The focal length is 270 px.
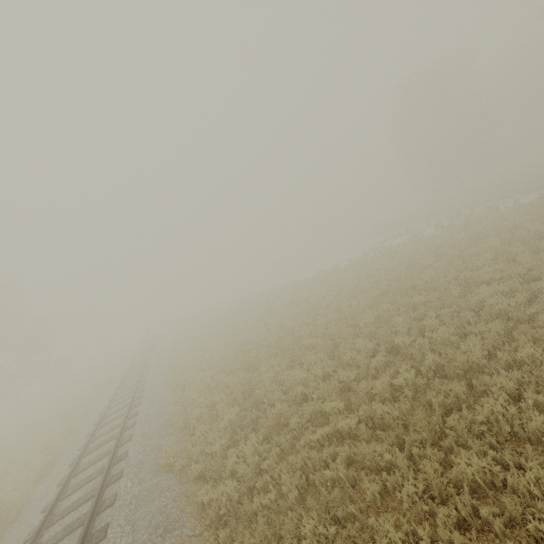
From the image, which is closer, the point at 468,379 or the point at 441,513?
the point at 441,513

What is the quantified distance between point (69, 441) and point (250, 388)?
35.6 ft

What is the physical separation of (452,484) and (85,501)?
9280mm

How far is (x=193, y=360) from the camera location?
1819 cm

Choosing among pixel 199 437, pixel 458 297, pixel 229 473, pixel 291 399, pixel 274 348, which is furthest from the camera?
pixel 274 348

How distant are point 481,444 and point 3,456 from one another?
992 inches

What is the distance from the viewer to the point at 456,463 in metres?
4.52

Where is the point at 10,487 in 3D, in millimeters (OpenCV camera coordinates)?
(-11554, 9525, 12023)

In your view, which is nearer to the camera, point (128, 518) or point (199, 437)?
point (128, 518)

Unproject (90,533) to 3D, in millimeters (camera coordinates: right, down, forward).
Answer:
(-4178, 6017, 6262)

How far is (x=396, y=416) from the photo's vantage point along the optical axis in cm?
602

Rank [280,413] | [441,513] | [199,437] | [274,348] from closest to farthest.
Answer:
[441,513] → [280,413] → [199,437] → [274,348]

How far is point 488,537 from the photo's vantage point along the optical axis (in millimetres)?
3725

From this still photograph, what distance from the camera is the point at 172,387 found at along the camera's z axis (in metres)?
14.4

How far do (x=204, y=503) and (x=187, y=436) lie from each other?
3.44 meters

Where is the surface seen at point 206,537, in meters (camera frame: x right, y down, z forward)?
(-1.31, 5.28, 5.40)

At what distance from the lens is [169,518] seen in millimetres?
5980

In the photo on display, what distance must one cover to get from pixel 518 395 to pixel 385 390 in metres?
2.58

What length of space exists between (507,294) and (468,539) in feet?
25.0

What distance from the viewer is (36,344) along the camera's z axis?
32.7m

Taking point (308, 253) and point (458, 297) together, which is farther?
point (308, 253)

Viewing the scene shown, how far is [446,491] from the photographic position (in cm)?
426
